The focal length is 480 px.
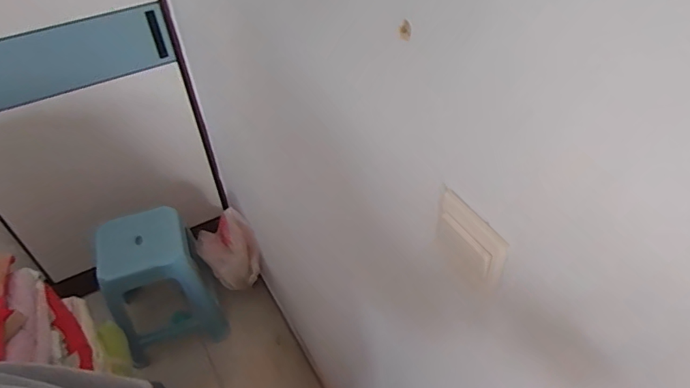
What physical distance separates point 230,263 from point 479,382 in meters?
0.984

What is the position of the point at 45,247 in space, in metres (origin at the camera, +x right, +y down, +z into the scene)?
(-1.175, 0.211, 1.868)

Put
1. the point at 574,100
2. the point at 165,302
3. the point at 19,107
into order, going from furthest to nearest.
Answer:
the point at 165,302 → the point at 19,107 → the point at 574,100

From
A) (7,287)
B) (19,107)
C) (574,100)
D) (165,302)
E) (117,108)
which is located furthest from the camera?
(165,302)

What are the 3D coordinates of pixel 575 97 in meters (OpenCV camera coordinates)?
(0.569, -0.237, 1.175)

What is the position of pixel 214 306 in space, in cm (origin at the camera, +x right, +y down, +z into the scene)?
(-48.3, 41.8, 176.8)

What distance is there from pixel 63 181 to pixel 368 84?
1.263 m

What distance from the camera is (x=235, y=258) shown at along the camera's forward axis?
70.32 inches

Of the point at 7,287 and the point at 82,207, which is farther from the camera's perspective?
the point at 82,207

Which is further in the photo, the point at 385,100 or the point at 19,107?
the point at 19,107

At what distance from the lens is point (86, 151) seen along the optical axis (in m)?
1.761

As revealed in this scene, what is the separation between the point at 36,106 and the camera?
1.515 metres

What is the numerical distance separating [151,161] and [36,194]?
1.356 feet

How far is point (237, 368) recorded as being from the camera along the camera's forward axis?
1.730 meters

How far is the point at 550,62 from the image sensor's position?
3.756 feet

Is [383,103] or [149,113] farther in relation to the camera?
[149,113]

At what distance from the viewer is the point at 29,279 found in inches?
42.03

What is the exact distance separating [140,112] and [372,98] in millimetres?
922

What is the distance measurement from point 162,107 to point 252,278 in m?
0.703

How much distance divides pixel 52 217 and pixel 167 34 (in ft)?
2.778

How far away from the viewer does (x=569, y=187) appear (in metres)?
1.233

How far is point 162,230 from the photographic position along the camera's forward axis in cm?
160.6

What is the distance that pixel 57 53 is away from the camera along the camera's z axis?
57.22 inches
